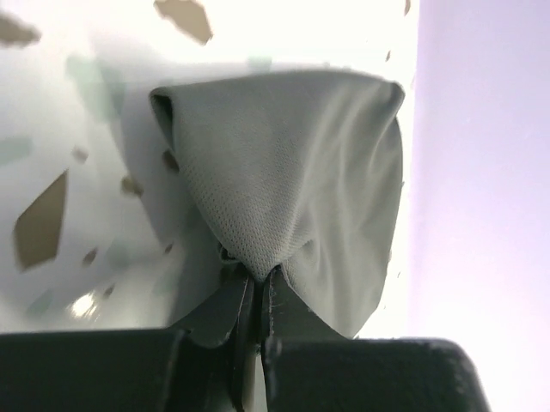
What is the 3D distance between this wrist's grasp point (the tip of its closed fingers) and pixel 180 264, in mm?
38

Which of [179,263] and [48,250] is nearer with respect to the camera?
[48,250]

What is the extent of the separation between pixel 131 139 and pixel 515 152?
1.147 feet

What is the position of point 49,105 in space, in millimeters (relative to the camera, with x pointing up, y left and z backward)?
(31, 69, -99)

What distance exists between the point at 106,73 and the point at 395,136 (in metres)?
0.226

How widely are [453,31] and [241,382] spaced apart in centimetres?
35.0

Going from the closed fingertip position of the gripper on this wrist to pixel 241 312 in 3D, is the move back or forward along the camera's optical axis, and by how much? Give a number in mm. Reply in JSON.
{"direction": "back", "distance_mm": 62}

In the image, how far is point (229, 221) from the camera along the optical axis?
0.399 ft

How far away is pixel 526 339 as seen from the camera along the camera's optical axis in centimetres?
42.9

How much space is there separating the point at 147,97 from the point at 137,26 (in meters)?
0.023

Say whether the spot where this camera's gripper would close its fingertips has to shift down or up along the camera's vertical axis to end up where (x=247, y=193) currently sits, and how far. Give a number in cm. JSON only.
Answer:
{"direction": "up", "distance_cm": 3.0}

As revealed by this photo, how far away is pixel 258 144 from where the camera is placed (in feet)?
0.449

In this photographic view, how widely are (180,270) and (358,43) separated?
0.184 metres

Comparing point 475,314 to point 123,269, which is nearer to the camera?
point 123,269

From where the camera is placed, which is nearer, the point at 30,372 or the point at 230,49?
the point at 30,372

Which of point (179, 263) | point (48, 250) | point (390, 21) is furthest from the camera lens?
point (390, 21)

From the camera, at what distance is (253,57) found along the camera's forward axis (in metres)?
0.156

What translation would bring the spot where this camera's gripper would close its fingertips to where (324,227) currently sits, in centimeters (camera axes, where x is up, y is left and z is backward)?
(1.4, -3.4, -5.1)

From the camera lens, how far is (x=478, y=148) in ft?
1.126

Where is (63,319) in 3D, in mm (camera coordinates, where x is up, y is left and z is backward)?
(-39, 77, -118)

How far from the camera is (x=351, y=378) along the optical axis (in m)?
0.031

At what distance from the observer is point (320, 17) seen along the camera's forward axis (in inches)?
7.34

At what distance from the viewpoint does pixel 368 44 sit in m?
0.233

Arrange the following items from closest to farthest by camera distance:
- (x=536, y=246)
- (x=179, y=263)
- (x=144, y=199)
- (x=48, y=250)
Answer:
(x=48, y=250) < (x=144, y=199) < (x=179, y=263) < (x=536, y=246)

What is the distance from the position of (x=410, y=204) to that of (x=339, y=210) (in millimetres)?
243

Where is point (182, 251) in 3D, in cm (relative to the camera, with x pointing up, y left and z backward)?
(-2.0, 4.5, -15.2)

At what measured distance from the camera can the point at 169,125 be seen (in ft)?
0.406
